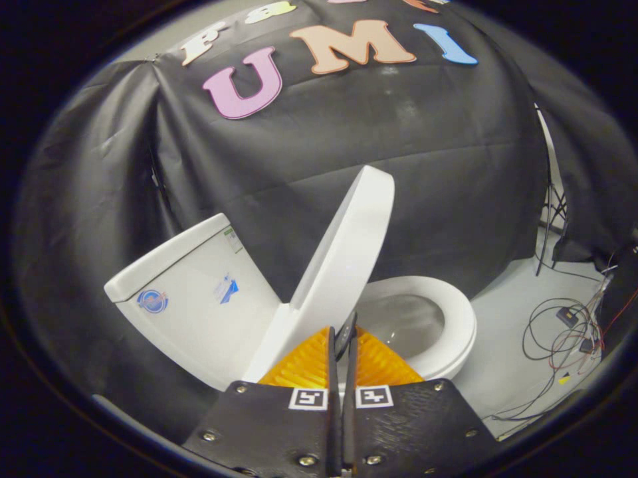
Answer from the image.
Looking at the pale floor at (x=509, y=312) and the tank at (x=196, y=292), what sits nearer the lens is the tank.
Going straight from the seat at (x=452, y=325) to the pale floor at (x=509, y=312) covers 54.1 centimeters.
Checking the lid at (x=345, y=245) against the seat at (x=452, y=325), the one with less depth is the lid.
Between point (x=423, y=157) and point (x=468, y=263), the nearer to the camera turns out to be point (x=423, y=157).
